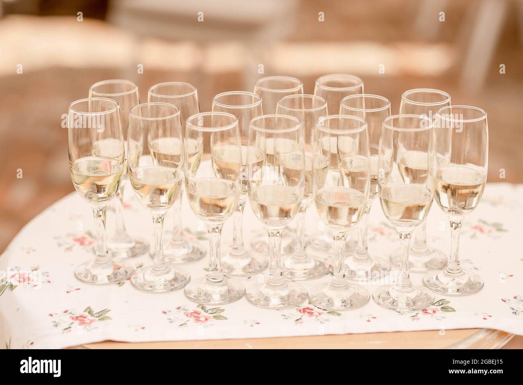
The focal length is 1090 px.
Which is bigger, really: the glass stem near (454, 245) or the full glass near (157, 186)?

The full glass

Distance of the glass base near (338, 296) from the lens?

108.1 centimeters

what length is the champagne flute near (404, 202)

18.6 centimeters

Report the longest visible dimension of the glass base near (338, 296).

6.1 centimeters

